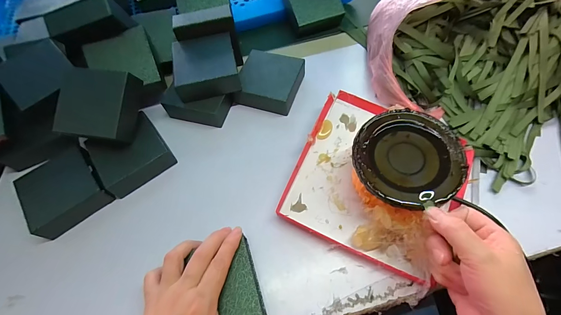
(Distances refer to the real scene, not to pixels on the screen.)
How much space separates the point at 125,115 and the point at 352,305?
0.365 m

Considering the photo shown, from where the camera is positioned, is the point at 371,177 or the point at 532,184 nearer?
the point at 371,177

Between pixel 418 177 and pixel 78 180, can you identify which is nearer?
pixel 418 177

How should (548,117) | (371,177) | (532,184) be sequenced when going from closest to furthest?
1. (371,177)
2. (532,184)
3. (548,117)

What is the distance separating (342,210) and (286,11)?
15.58 inches

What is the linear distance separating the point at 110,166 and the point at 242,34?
335mm

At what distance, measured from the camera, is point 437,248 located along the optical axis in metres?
0.264

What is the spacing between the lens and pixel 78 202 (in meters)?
0.351

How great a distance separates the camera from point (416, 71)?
0.418 metres

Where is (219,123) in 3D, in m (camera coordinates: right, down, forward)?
(-0.094, -0.052, 0.430)

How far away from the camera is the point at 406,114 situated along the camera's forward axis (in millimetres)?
324

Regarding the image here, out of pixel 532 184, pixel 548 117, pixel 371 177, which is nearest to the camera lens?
pixel 371 177

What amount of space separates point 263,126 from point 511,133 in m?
0.347

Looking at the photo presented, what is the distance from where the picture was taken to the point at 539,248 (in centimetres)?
32.7

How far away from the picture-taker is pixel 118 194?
380mm

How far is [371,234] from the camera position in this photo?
32.8 cm

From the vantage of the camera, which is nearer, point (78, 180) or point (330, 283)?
point (330, 283)

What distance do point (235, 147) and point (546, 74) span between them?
1.522ft

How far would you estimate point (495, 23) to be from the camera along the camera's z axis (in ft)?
1.413

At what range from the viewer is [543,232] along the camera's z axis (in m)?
0.335

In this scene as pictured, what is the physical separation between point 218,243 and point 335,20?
46.1 cm

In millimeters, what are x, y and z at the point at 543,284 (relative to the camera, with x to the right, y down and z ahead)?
(715, 345, 764)

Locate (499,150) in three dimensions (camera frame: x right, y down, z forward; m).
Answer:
(0.290, -0.009, 0.372)
